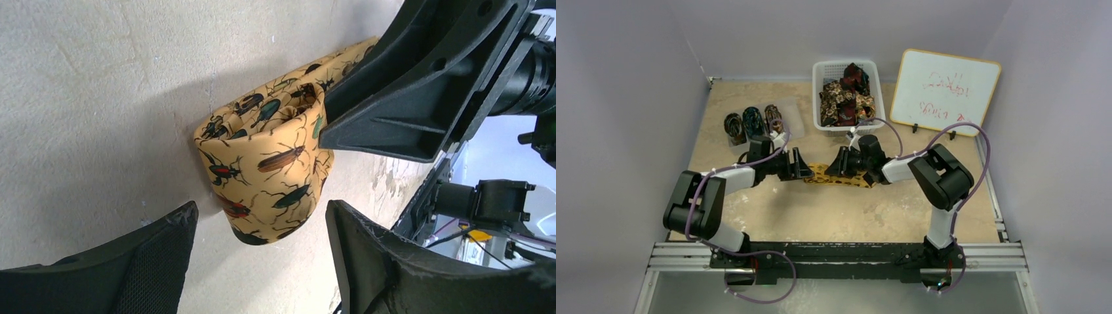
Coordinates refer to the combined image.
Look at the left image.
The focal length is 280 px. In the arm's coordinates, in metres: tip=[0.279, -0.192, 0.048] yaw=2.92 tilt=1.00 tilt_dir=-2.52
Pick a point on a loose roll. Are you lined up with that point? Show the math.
Loose roll: pixel (268, 170)
Where the gripper would land, going straight down: (264, 206)
Offset right in the picture ≈ -0.004 m
Offset up in the picture ≈ 0.022 m
Picture right, in the arm's axes = (cos(yaw), sin(yaw)) = (cos(2.92), sin(2.92)) = (-0.976, 0.220)
Picture up, in the arm's axes = (-sin(yaw), cos(yaw)) = (-0.220, -0.976)
Move = offset right × picture right + offset up × picture up = -0.004 × (-0.976, 0.220) + 0.022 × (-0.220, -0.976) = (-0.001, -0.022) m
New position = tip + move = (0.279, -0.192) + (-0.001, -0.022) = (0.278, -0.214) m
Length of the move = √((-0.001)² + (-0.022)²) = 0.022 m
Lined up (within 0.02 m)? 0.022 ≥ 0.02, so no
